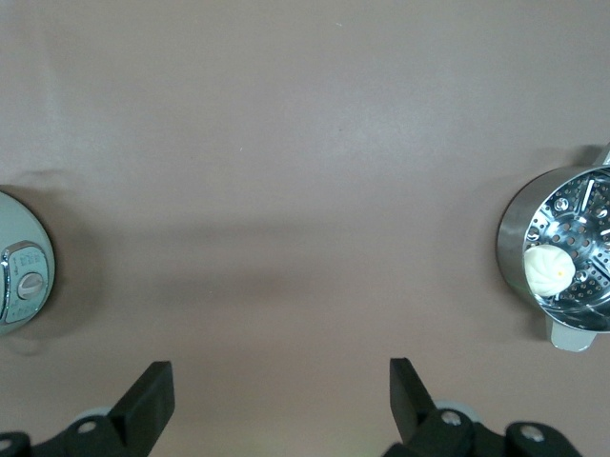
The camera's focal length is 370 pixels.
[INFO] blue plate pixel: No blue plate in view.
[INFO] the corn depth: No corn visible.
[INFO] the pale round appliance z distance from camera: 51.7cm.
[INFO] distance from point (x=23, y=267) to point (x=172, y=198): 22.7cm.
